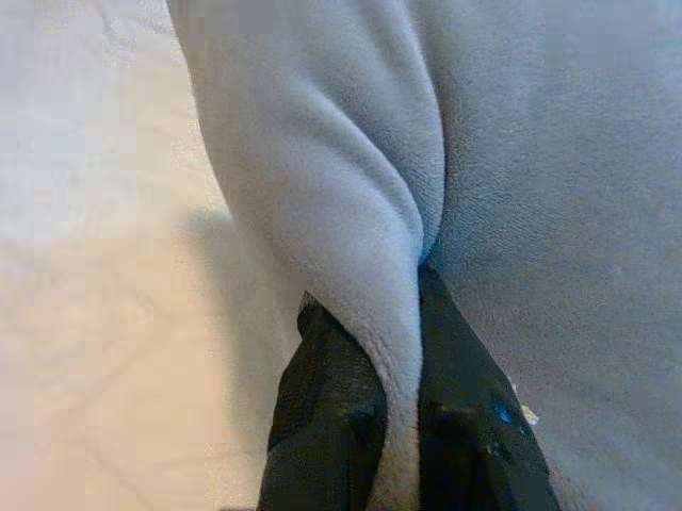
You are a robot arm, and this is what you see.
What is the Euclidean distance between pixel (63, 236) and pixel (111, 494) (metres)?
0.220 m
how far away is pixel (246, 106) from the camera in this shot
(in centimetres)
8.9 cm
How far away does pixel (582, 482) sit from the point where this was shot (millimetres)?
79 mm
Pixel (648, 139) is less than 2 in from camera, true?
No
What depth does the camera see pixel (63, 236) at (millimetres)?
359 mm
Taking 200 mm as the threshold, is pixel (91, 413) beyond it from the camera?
Yes
